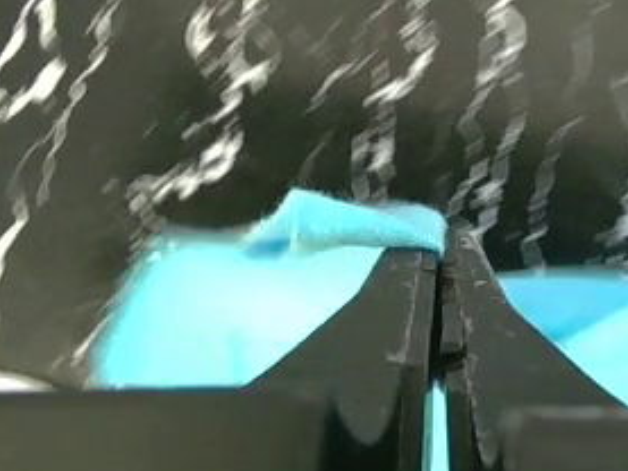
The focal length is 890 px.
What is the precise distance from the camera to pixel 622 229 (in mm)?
498

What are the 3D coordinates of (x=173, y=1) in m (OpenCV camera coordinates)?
(-0.081, -0.137, 0.521)

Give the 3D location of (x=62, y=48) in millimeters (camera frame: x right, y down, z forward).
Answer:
(-142, -108, 521)

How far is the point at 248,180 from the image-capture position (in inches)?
20.11

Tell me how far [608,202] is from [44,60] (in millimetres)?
334

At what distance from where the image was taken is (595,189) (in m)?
0.501

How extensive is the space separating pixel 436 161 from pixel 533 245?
0.243 ft

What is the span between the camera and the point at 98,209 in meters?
0.513

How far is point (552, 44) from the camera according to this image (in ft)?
1.668

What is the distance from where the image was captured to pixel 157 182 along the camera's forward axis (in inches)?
20.19

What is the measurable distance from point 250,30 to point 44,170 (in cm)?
13.8

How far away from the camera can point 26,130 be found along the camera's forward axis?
1.701 ft

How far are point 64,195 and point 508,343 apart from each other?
451 millimetres

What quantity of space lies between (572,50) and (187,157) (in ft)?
0.767

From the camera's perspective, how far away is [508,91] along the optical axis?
50.8 centimetres

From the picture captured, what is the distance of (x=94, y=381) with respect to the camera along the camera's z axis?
504 millimetres

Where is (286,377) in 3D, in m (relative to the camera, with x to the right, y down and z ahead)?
(-0.002, 0.013, 0.087)
